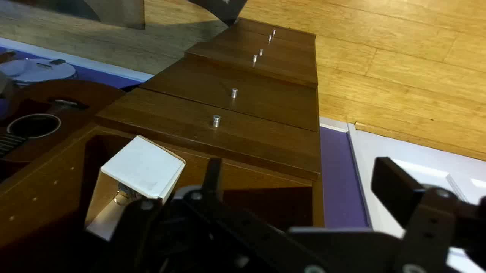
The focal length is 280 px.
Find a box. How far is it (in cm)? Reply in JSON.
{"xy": [139, 174], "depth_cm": 37.1}
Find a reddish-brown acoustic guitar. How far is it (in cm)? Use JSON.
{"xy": [54, 106], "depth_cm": 83.6}
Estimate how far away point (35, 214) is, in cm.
34.4
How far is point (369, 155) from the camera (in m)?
1.26
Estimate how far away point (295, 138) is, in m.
0.48
